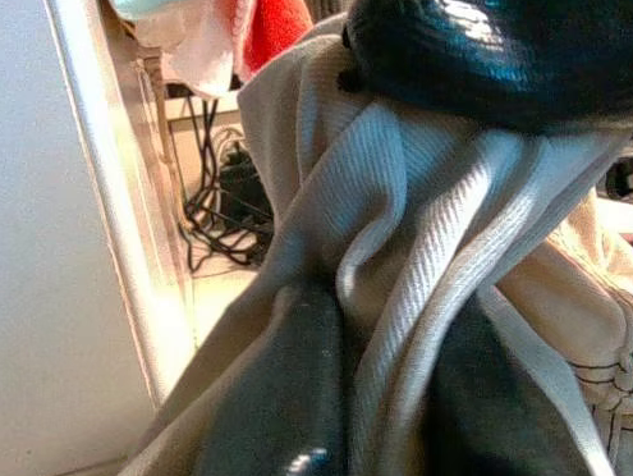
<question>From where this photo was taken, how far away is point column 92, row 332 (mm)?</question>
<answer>About 248 mm.</answer>
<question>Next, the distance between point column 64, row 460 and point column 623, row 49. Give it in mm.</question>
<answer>The distance is about 295 mm.</answer>
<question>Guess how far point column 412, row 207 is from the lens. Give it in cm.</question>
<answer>Roughly 8 cm from the viewpoint.</answer>
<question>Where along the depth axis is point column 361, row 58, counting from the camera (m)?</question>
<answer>Depth: 0.07 m.</answer>
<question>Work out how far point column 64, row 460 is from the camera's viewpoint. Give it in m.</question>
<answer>Point column 64, row 460 sits about 0.27 m away.</answer>
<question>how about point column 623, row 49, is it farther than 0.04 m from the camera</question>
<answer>Yes.</answer>
